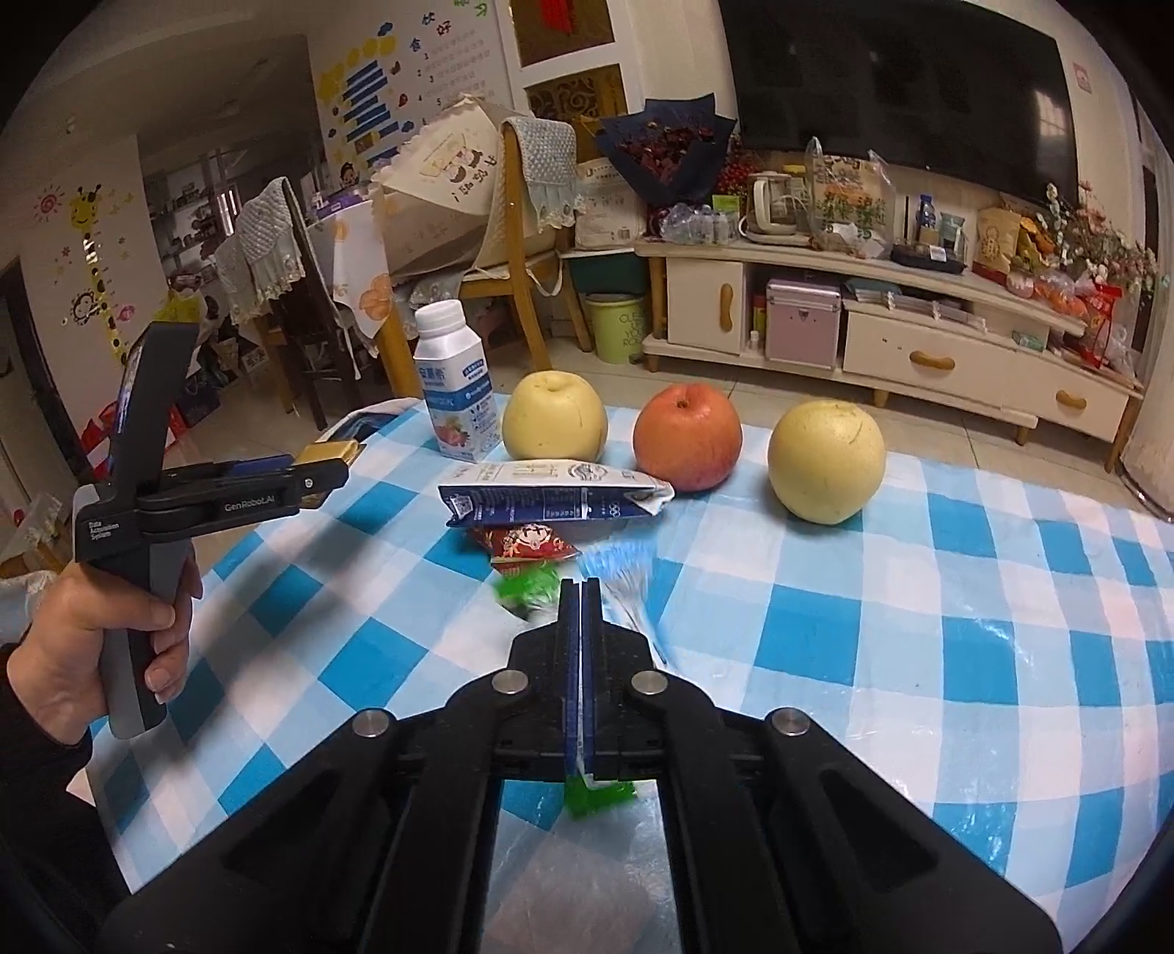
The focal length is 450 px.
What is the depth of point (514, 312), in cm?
191.1
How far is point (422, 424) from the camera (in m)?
0.46
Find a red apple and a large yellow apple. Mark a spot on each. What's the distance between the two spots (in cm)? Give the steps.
Red apple: pixel (687, 439), depth ≈ 28.0 cm
Large yellow apple: pixel (556, 415), depth ≈ 30.7 cm
Gap across the image ≈ 8.6 cm
Depth gap = 30.7 − 28.0 = 2.7 cm
Straight-line distance = √(gap across the image² + depth gap²) = √(8.6² + 2.7²) = 9.0 cm
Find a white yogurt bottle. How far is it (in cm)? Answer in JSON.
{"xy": [450, 356], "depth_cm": 33.0}
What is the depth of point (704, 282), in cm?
120.0
